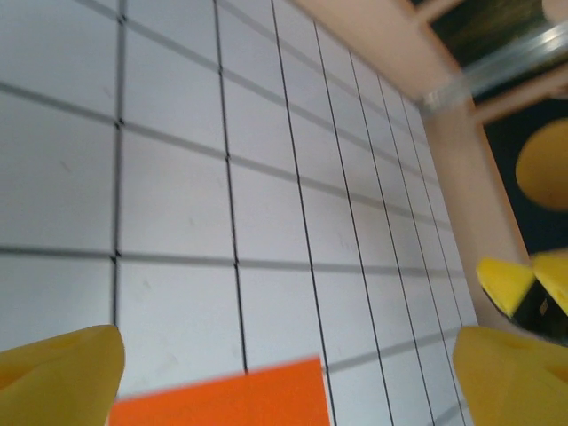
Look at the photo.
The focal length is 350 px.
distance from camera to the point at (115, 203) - 23.8 cm
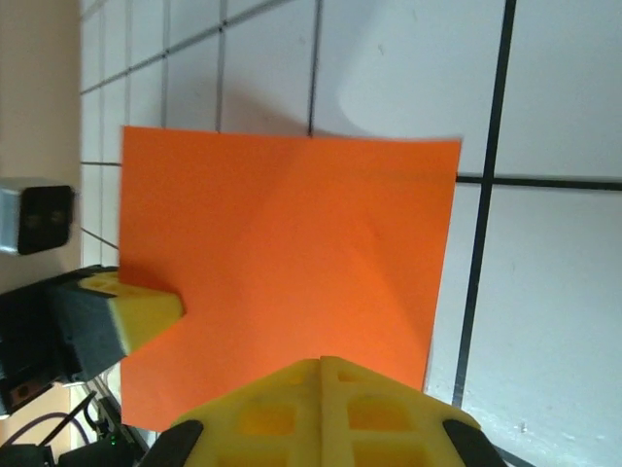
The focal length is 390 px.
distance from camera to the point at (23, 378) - 21.3 cm
